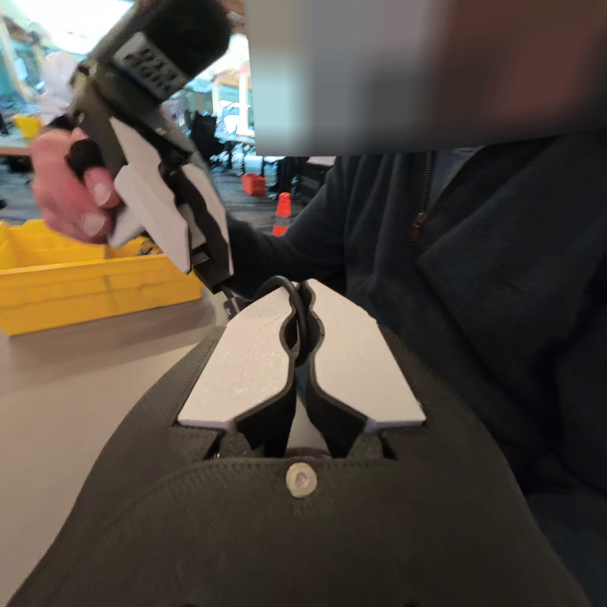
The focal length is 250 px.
1. Depth check: is the yellow bin at pixel 82,279 in front of the dark jacket at pixel 460,295 from the camera's point of view?
No.
2. The grey table at pixel 65,377 or the spot at pixel 286,386, farther from camera? Reply in plain English.
The grey table at pixel 65,377 is deeper.
3. At what distance from the camera does the spot at pixel 106,571 appear? Round it. Reply in plain English.
That's 0.04 meters.
4. How far do you reckon the grey table at pixel 65,377 is from the spot at pixel 242,386? Round it. Reply in plain English.
Best guess: 0.38 meters.
5. Does the spot at pixel 286,296 sit beyond the 0.16 meters mark from the camera?
No.
6. How much distance separates the camera from the spot at pixel 141,358? Round it. Reply in plain English.
Depth: 0.36 meters.
7. How far away from the viewer does the spot at pixel 523,383 sit? Round it. Reply in plain English.
Roughly 0.21 meters.
